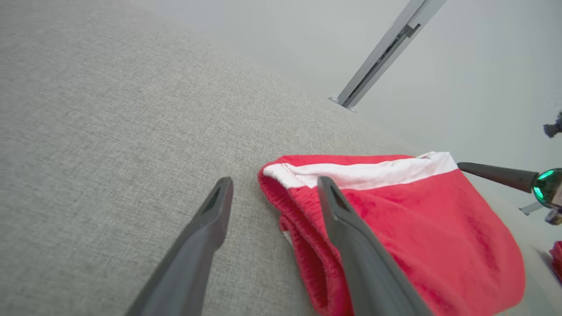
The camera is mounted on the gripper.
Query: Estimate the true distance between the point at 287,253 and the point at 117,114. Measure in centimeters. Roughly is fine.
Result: around 15 cm
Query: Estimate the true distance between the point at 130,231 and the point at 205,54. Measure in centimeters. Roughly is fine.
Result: around 23 cm
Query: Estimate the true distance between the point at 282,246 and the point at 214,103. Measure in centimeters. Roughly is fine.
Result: around 14 cm
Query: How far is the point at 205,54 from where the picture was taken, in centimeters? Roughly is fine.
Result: around 26 cm
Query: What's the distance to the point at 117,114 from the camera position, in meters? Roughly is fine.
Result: around 0.15 m
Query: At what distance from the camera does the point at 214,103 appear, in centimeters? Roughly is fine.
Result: around 20 cm
